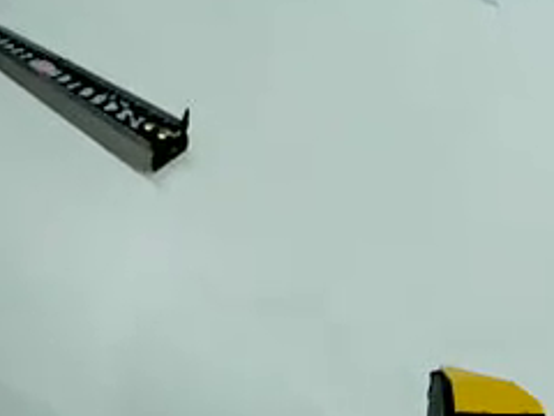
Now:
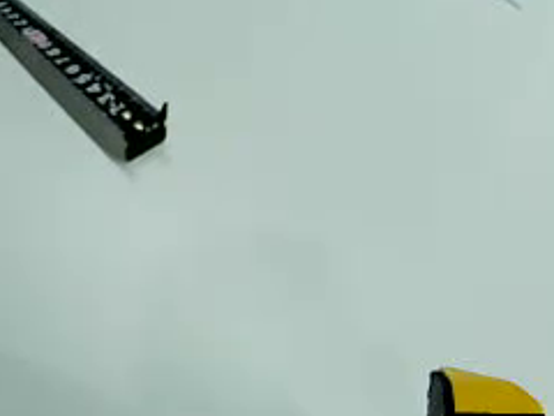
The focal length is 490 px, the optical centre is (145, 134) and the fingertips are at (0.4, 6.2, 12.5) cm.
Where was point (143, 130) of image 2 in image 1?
[167, 139]
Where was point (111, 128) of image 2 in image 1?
[134, 141]
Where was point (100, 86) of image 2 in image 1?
[117, 104]
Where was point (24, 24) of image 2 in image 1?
[29, 57]
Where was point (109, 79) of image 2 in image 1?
[125, 97]
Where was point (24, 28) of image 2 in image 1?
[30, 61]
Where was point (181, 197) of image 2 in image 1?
[210, 200]
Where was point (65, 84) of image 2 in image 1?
[80, 106]
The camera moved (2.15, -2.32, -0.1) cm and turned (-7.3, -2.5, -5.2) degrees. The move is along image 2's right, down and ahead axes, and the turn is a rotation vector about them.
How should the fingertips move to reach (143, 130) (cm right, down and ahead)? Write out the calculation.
In image 1: (167, 139)
Lens distortion: small
Corrected for the turn = (167, 139) rotated by (7.3, 2.5, 5.2) degrees = (191, 79)
Disparity in y = 79 - 130 = -51 px
Pixels from centre = 79 - 134 = -55 px
Depth = (focal length * move down - pixels from centre * move ahead) / disparity = (490 * (-2.32) - (-55) * (-0.1)) / (-51) = (-1136.8 - 5.5) / (-51) = -1142.3 / (-51) = 22.4 cm
Right of the camera = (x - centre x) * depth / focal length = (143 - 145) * 22.4 / 490 = -0.1 cm
Down from the camera = (y - centre y) * depth / focal length = (130 - 134) * 22.4 / 490 = -0.2 cm
Offset = (right, down, depth) - fingertips = (-0.1, -0.2, 22.4) - (0.4, 6.2, 12.5) = (-0.5, -6.4, 9.9) cm
Between the fingers? no
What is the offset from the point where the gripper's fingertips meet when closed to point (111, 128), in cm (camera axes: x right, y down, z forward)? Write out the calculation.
In image 1: (134, 141)
Lens distortion: small
Corrected for the turn = (134, 141) rotated by (7.3, 2.5, 5.2) degrees = (158, 78)
Disparity in y = 78 - 128 = -50 px
Pixels from centre = 78 - 134 = -56 px
Depth = (focal length * move down - pixels from centre * move ahead) / disparity = (490 * (-2.32) - (-56) * (-0.1)) / (-50) = (-1136.8 - 5.6) / (-50) = -1142.4 / (-50) = 22.8 cm
Right of the camera = (x - centre x) * depth / focal length = (111 - 145) * 22.8 / 490 = -1.6 cm
Down from the camera = (y - centre y) * depth / focal length = (128 - 134) * 22.8 / 490 = -0.3 cm
Offset = (right, down, depth) - fingertips = (-1.6, -0.3, 22.8) - (0.4, 6.2, 12.5) = (-2.0, -6.5, 10.3) cm
Between the fingers? no
